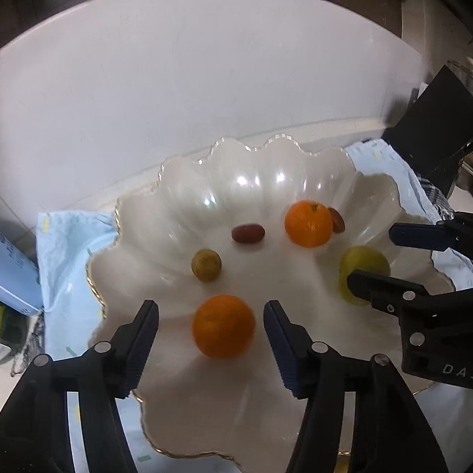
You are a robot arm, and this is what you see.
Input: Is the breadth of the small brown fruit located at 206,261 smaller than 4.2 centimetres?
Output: Yes
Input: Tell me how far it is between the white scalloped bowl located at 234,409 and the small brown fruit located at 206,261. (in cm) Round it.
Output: 12 centimetres
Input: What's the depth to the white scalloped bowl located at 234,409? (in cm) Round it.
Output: 12 centimetres
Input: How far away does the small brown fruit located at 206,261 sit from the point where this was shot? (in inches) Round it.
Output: 7 inches
